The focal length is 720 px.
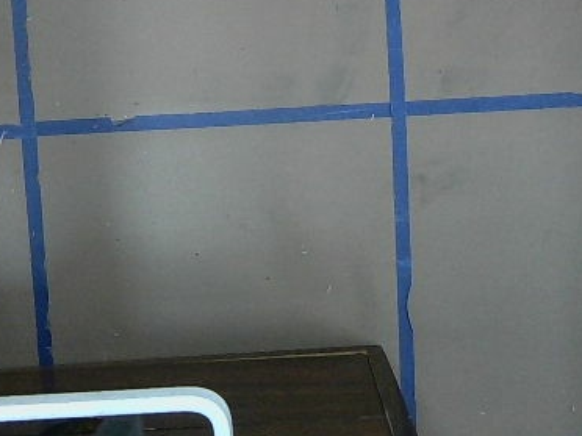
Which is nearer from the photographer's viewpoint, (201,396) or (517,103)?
(201,396)

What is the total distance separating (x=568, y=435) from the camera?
510 mm

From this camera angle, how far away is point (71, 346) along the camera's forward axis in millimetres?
503

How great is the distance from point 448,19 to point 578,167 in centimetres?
13.3

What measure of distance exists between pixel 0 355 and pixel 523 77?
399 mm

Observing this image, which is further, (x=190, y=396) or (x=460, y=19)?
(x=460, y=19)

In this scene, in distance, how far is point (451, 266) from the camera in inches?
19.34

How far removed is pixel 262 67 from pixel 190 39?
5.0 cm

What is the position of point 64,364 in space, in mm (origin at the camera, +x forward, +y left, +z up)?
(503, 153, -99)

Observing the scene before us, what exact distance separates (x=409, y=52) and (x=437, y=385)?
22.8 centimetres

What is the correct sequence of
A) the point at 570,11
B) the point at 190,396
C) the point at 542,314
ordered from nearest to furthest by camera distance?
the point at 190,396 → the point at 570,11 → the point at 542,314

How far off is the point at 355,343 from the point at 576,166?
19.1 centimetres

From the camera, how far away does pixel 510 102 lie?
47.3 cm

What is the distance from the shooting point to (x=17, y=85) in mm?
475

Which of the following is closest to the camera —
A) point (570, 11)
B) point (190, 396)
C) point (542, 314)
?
point (190, 396)

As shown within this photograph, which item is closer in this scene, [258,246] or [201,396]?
[201,396]

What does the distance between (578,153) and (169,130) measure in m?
0.27

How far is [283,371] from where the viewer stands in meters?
0.47

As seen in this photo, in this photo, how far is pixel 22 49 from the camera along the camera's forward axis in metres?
0.47

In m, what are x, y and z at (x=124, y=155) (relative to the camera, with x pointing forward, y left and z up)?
(0.482, 0.111, 0.042)

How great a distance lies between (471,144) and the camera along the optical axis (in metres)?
0.48

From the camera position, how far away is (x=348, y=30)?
467 mm

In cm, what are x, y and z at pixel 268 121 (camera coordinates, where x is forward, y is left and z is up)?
(47.7, 1.5, 6.4)
